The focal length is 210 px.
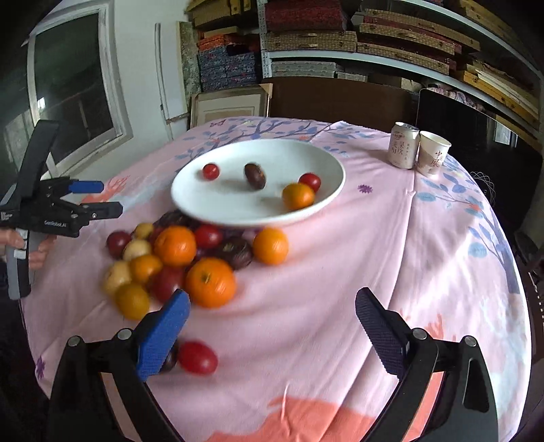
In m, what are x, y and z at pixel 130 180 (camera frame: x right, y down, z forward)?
(-0.326, -0.119, 0.389)

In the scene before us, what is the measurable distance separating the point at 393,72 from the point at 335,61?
34.7 cm

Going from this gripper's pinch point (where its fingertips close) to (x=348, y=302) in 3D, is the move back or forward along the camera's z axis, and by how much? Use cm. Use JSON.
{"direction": "forward", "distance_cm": 4.5}

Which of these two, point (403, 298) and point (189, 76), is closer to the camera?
point (403, 298)

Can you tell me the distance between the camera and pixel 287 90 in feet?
3.453

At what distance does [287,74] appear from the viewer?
102.7 cm

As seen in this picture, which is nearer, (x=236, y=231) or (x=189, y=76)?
(x=236, y=231)

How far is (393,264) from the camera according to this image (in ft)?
0.652

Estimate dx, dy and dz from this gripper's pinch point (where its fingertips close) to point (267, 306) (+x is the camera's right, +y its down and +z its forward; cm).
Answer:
(-0.6, 3.0, 4.9)

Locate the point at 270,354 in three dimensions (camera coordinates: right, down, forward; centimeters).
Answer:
(-0.2, 9.6, 14.5)

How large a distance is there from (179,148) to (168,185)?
209mm

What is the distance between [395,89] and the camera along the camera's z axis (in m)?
0.772

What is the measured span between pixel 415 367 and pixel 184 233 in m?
0.213

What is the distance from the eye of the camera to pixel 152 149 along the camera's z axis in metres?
1.233

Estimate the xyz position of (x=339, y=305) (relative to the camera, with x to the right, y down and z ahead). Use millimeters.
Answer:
(59, 65, 173)

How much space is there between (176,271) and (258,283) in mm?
78

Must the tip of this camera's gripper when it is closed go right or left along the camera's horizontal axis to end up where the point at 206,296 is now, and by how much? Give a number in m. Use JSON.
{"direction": "left", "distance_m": 0.055}

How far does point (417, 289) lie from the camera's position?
170 mm

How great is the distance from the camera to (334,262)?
0.686 feet

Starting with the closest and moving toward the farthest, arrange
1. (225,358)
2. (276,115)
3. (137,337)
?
(137,337) < (225,358) < (276,115)

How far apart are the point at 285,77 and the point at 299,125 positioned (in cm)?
77.7

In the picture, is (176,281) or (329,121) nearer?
(176,281)

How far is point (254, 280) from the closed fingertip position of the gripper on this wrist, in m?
0.074

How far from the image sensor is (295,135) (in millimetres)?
500

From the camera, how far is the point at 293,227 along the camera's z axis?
9.86 inches

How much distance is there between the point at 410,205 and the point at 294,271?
0.215m

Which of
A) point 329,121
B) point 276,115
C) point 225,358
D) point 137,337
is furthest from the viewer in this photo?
point 276,115
